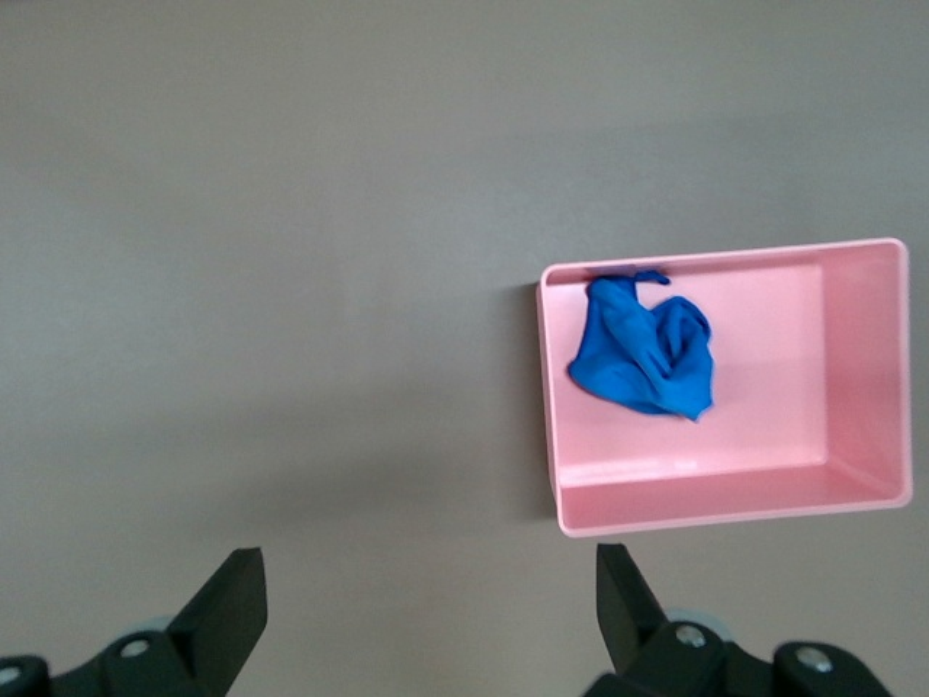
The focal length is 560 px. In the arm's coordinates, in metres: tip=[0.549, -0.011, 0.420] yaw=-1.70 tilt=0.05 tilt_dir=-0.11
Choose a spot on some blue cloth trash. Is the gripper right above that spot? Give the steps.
Blue cloth trash: at (646, 350)
Where the gripper would land: (454, 381)
Error right in the image ≈ 0.181 m
Error up in the image ≈ 0.033 m
Image right, in the arm's axes = (cos(yaw), sin(yaw)) = (cos(-1.70), sin(-1.70)) = (-0.129, -0.992)
Image up, in the arm's axes = (-sin(yaw), cos(yaw)) = (0.992, -0.129)
Move = error right · image right + error up · image up = 0.181 · (-0.129, -0.992) + 0.033 · (0.992, -0.129) = (0.009, -0.184) m
Target = tip + move = (0.549, -0.011) + (0.009, -0.184) = (0.558, -0.195) m
Distance to move = √(0.009² + (-0.184)²) = 0.184 m
Lined up (within 0.02 m)? 0.184 ≥ 0.02, so no
